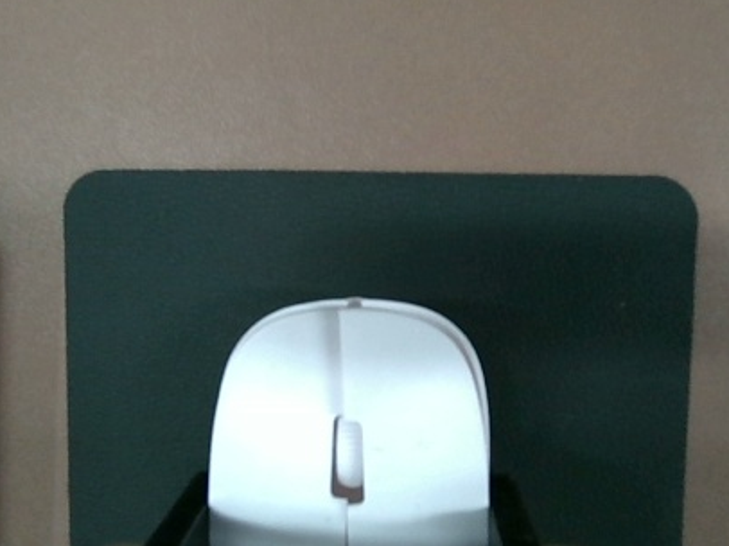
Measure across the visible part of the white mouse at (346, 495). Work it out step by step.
Real span ~ 5.7 cm
Opposite edges: (209, 495), (487, 495)
Apparent span = 487 - 209 = 278 px
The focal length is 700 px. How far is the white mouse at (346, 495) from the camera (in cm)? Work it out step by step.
Depth = focal length * real span / apparent span = 700 * 5.7 / 278 = 14.4 cm
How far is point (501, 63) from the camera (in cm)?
17.6
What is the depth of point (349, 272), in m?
0.179
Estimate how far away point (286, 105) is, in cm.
17.8
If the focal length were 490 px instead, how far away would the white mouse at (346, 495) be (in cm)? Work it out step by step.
Depth = focal length * real span / apparent span = 490 * 5.7 / 278 = 10.0 cm
